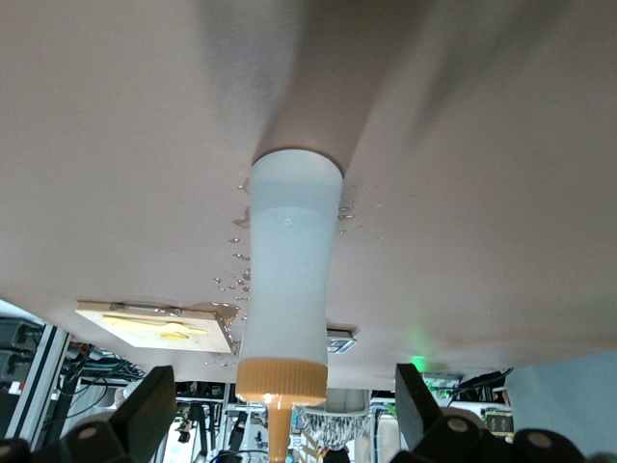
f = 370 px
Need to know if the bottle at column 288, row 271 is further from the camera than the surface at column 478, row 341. No
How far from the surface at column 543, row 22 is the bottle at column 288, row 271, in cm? 18.0
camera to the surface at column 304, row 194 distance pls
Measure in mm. 248
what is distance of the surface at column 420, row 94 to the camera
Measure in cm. 21.3
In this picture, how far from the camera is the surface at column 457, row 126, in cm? 23.4
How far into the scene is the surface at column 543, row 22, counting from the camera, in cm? 17.3
